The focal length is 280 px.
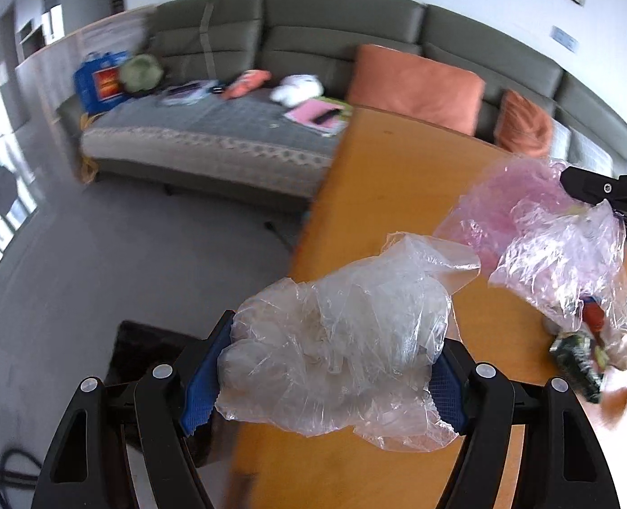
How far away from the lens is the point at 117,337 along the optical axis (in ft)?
2.028

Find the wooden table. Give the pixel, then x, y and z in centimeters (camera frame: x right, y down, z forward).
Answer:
(396,181), at (10.7, -9.5, 34.1)

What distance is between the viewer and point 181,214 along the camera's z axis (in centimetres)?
118.4

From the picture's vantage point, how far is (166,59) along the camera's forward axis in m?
1.101

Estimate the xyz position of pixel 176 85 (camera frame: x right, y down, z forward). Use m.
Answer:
(-0.728, -0.880, 1.130)

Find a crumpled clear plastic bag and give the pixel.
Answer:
(338, 347)

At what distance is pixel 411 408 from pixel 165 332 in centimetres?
72.6

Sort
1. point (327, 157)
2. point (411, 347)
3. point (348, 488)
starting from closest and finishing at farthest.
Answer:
1. point (411, 347)
2. point (348, 488)
3. point (327, 157)

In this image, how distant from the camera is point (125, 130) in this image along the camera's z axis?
35.06 inches

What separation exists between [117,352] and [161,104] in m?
1.043

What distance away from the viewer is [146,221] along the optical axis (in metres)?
1.148

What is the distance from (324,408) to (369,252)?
19.6 cm

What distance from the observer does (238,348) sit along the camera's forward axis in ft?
0.297

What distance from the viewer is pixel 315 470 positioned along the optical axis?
14.9cm

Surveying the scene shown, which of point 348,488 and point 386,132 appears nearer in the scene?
point 348,488

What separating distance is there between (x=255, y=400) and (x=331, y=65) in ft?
4.186

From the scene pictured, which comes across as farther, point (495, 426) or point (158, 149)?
point (158, 149)

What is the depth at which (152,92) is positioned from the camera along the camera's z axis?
1110 millimetres

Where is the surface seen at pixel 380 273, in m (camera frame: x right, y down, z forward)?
(0.025, 0.007, 0.104)
